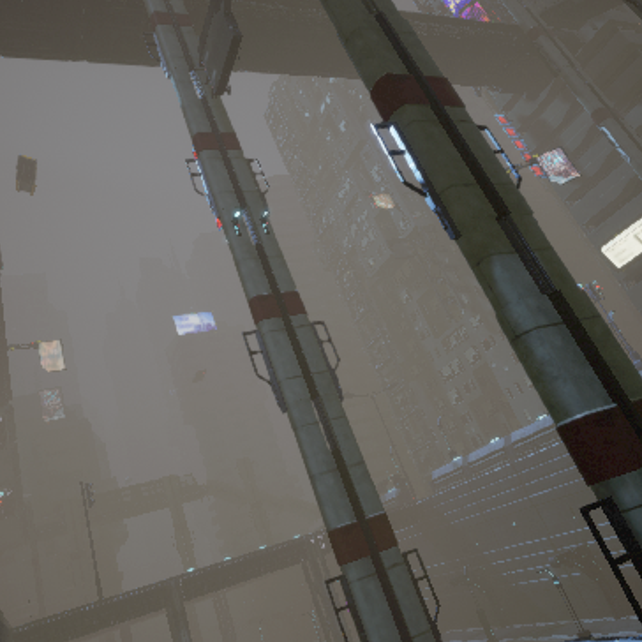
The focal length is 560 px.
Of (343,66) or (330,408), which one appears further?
(343,66)

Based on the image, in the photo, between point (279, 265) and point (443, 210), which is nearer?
point (443, 210)

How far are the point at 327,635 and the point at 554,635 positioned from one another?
19.6 m

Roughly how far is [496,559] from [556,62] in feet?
136

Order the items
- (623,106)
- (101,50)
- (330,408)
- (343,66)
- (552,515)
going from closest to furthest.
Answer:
(330,408), (101,50), (343,66), (552,515), (623,106)

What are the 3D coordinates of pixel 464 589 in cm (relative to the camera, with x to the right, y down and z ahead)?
(1327, 2550, 5690)

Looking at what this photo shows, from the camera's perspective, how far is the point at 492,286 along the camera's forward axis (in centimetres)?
1218

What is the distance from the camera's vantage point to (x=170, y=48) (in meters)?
27.8

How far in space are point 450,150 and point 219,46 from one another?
16.5m

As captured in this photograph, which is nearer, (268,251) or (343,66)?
(268,251)

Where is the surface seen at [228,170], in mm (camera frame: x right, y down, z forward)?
(-4263, -6870, 25070)

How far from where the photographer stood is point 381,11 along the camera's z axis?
15417 millimetres

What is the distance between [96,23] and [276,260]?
2103cm

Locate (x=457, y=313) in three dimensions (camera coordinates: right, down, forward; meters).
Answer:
(17.36, -1.18, 76.72)

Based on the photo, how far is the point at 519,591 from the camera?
5135 cm

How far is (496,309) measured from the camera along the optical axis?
12.2 metres

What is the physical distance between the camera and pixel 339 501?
19501mm

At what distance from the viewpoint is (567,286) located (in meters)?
12.7

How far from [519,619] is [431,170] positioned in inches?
1985

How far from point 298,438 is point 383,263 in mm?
60725

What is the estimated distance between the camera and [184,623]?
46307 mm

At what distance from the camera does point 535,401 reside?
2561 inches

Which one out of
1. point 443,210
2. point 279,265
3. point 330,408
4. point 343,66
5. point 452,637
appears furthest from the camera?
point 452,637
